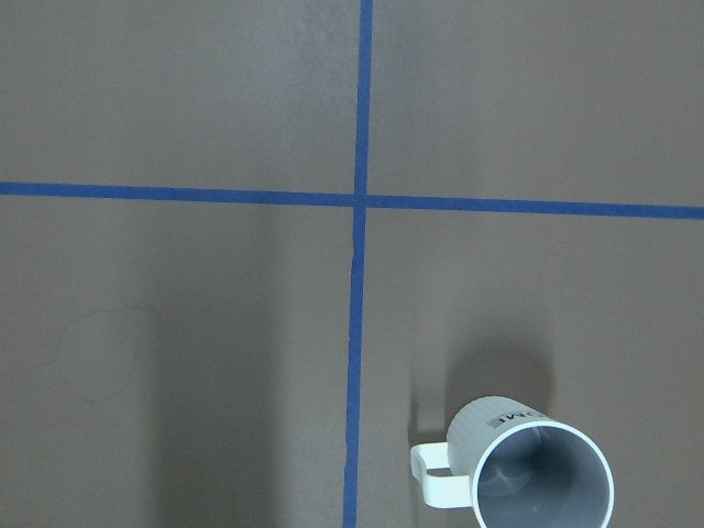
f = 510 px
[request] The surface at (x=87, y=204) is how far from the surface at (x=241, y=206)?
[1] 11.9 centimetres
[2] 7.1 centimetres
[reply] [1]
[request] Estimate the distance between the camera and the surface at (x=480, y=65).
[1] 27.0 centimetres
[2] 41.1 centimetres
[3] 17.8 centimetres
[reply] [2]
[request] What depth does the camera see the surface at (x=421, y=58) at?
[1] 8.8 centimetres
[2] 4.1 centimetres
[3] 19.0 centimetres
[4] 41.0 centimetres
[reply] [4]
[request] camera to the surface at (x=87, y=204) distance pls
[1] 95.6 centimetres
[2] 39.6 centimetres
[3] 61.5 centimetres
[reply] [2]
[request] Looking at this photo, what's the depth of the surface at (x=241, y=206)?
[1] 39.8 centimetres
[2] 105.2 centimetres
[3] 171.0 centimetres
[4] 64.7 centimetres
[reply] [1]
[request] Distance, the surface at (x=605, y=175) to the surface at (x=480, y=65)?
[1] 13.4 centimetres
[2] 9.1 centimetres
[reply] [1]
[request] Depth reading at the surface at (x=81, y=144)?
[1] 19.2 centimetres
[2] 39.9 centimetres
[3] 9.3 centimetres
[reply] [2]
